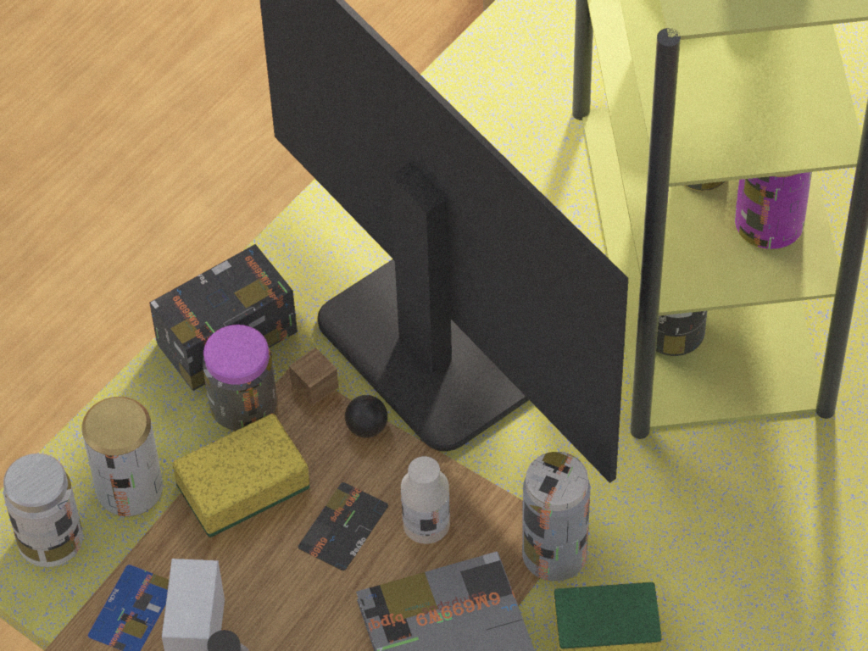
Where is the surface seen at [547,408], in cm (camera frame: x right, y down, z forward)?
(10.8, 8.0, 272.6)

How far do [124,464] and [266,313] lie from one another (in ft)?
0.78

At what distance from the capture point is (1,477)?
366.9cm

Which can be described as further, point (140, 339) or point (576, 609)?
point (140, 339)

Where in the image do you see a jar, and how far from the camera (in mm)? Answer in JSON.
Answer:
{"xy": [555, 516], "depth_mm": 2622}

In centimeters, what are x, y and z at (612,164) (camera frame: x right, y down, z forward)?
(18.9, -17.1, 300.7)

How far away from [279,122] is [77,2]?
1293 mm

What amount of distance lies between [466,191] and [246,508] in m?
0.40

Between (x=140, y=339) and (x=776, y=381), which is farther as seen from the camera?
(x=140, y=339)

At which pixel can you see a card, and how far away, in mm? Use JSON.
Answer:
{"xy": [342, 526], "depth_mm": 2767}

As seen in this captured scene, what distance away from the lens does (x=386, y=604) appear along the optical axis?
8.857ft

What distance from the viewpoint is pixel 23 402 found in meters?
3.73

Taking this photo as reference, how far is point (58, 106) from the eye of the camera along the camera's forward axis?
13.165 ft

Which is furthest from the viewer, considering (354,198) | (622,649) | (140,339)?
(140,339)

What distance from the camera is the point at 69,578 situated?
274.4 centimetres

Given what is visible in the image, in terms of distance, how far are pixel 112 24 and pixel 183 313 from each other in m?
1.36

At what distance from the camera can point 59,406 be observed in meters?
3.73

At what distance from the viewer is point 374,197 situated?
2798 millimetres

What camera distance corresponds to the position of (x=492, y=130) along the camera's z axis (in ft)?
9.98
